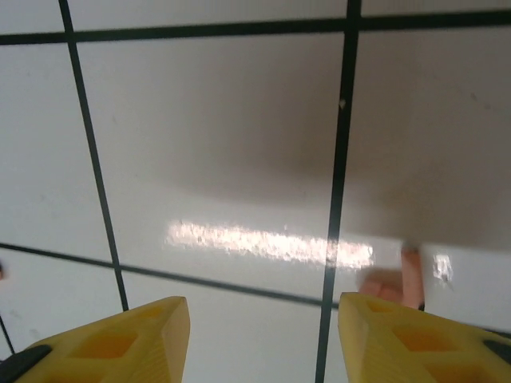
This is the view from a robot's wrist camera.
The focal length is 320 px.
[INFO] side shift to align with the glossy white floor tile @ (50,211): left: 4.0 inches
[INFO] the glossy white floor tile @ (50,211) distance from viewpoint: 5.9 inches
